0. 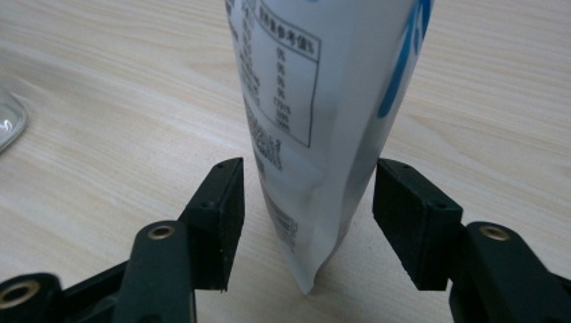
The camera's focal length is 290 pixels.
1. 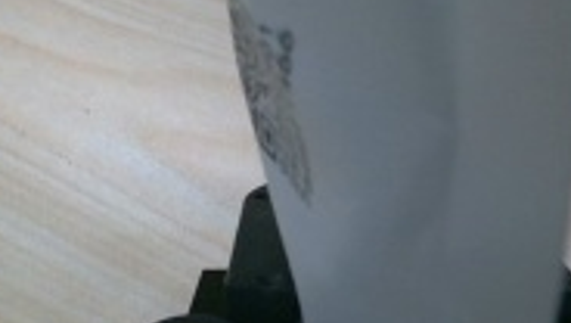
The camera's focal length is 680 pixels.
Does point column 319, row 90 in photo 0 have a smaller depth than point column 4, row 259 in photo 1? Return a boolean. True
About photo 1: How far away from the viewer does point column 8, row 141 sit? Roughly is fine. About 167 millimetres.
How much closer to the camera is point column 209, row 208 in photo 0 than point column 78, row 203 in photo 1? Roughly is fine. 86 millimetres.
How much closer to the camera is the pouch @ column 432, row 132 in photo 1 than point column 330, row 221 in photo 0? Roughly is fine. 36 millimetres.
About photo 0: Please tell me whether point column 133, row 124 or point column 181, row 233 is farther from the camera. Point column 133, row 124.
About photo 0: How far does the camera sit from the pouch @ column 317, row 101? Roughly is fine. About 55 millimetres.
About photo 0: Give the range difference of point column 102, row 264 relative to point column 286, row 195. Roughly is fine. About 48 millimetres.
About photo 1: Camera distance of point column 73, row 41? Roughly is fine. About 185 millimetres.
